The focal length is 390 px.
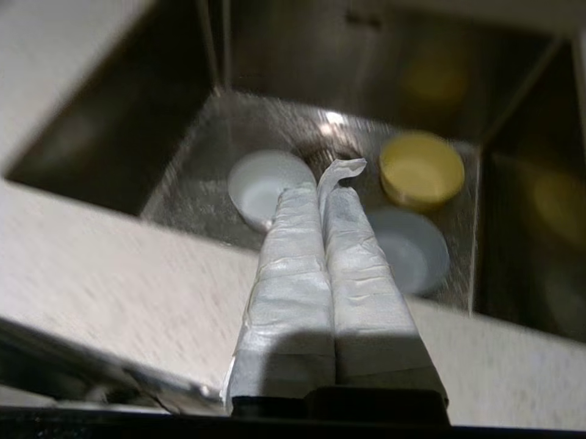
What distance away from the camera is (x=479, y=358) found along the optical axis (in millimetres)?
264

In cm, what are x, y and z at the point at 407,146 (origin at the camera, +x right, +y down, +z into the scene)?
(16.6, -10.7, 57.9)

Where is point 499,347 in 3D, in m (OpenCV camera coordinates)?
(0.139, 0.087, 0.268)

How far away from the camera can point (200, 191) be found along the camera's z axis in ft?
1.868

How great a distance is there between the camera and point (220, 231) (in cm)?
53.4

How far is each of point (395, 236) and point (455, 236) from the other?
0.089 meters

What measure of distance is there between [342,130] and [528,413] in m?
0.483

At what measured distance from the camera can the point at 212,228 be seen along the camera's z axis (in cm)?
53.5

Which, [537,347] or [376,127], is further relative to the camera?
[376,127]

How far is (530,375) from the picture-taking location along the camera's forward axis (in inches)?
10.19

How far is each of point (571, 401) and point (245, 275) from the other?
0.228 m

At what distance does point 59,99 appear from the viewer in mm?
377

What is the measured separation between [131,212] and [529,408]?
475mm

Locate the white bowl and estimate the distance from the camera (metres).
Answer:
(262, 182), 0.564 metres

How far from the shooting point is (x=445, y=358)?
0.264 m

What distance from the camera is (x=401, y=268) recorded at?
0.501 m
